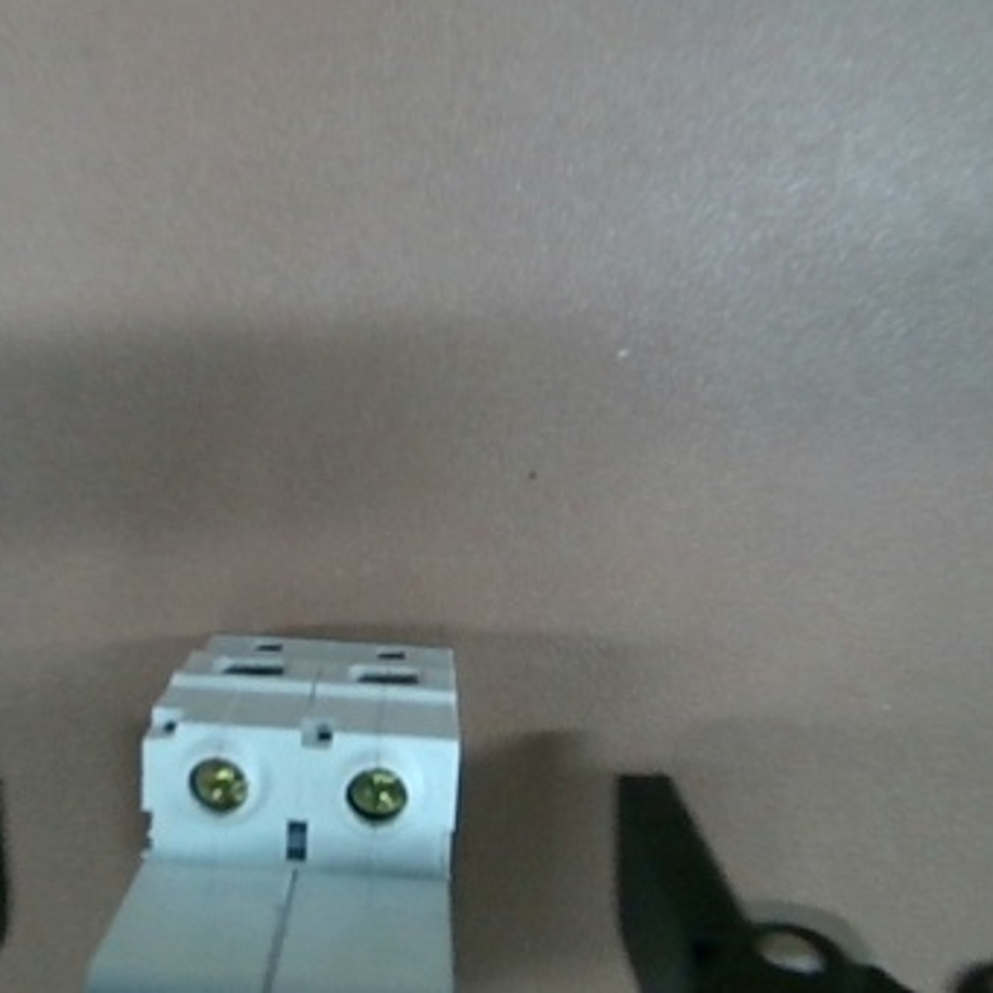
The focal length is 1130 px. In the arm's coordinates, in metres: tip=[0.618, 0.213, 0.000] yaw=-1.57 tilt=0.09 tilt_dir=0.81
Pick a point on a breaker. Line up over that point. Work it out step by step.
Breaker: pixel (290, 871)
Where the gripper would land: (309, 807)
Gap right in the picture ≈ 0.001 m
Gap up in the picture ≈ 0.006 m, ignoring height (the point only appears below the landing spot because of the viewpoint)
Picture right, in the arm's axes = (cos(yaw), sin(yaw)) = (cos(-1.57), sin(-1.57)) = (0.001, -1.000)
Picture up, in the arm's axes = (-sin(yaw), cos(yaw)) = (1.000, 0.001)
Move = gap right × picture right + gap up × picture up = 0.001 × (0.001, -1.000) + 0.006 × (1.000, 0.001) = (0.006, -0.001) m
New position = tip + move = (0.618, 0.213) + (0.006, -0.001) = (0.624, 0.212) m
Length of the move = √(0.006² + (-0.001)²) = 0.006 m
Lined up before moving (within 0.02 m)? 0.006 < 0.02, so yes
